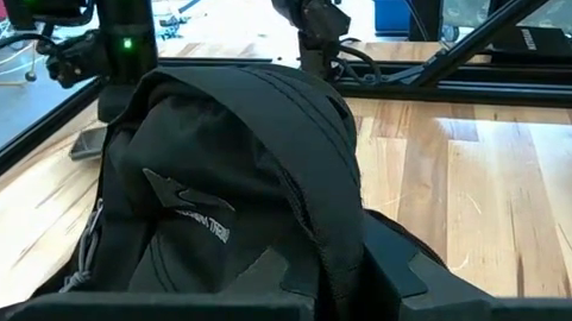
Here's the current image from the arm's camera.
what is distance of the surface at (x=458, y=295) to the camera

5.8 cm

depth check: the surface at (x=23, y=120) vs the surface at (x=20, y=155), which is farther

the surface at (x=23, y=120)

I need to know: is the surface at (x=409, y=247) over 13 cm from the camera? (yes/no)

no

